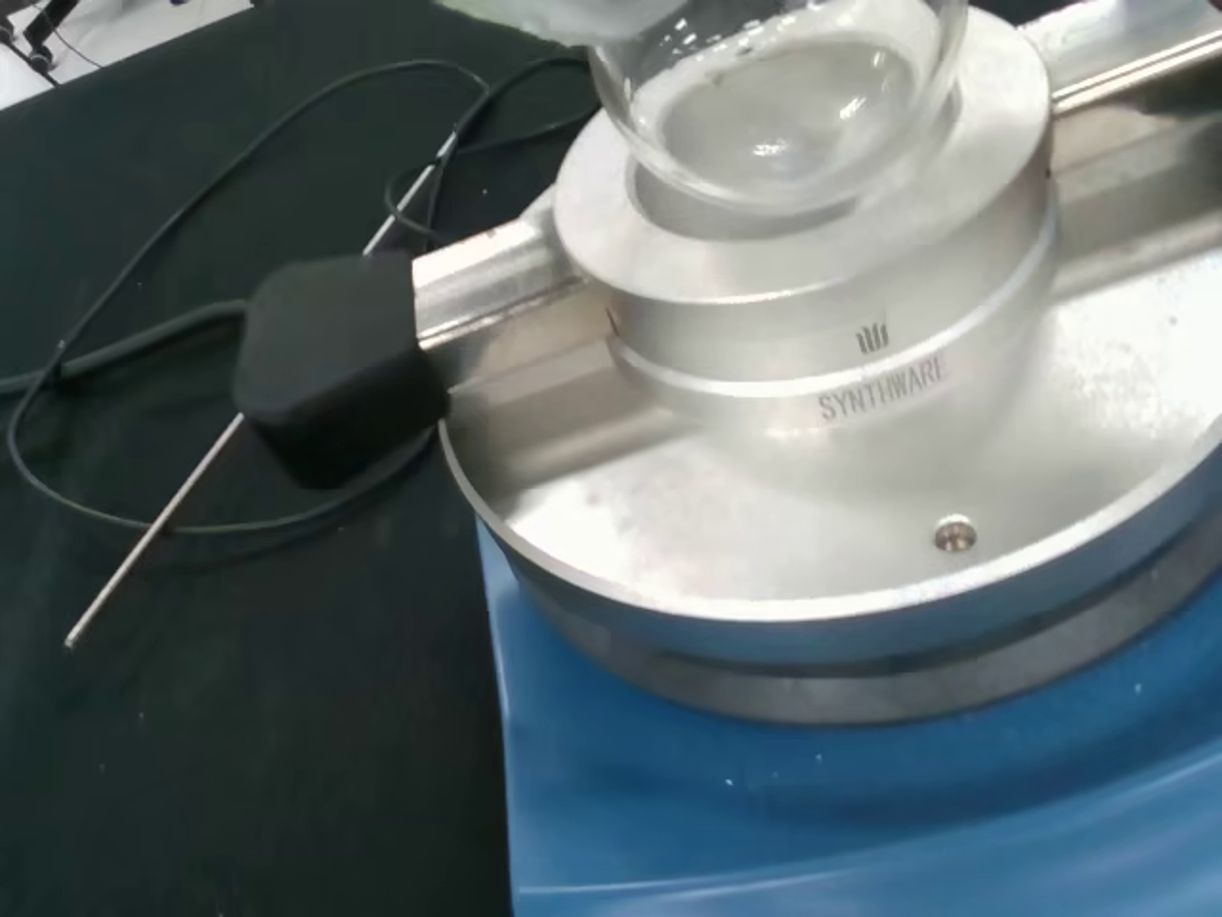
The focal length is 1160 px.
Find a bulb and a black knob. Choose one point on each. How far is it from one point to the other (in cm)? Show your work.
Bulb: at (774, 86), depth ≈ 17.8 cm
Black knob: at (335, 363), depth ≈ 18.5 cm
Offset in the image plane ≈ 8.0 cm
Depth offset = 18.5 - 17.8 = 0.7 cm
Straight-line distance = √(offset in the image plane² + depth offset²) = √(8.0² + 0.7²) = 8.0 cm
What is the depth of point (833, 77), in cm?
17.6
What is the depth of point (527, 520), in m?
0.183
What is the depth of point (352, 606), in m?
0.311
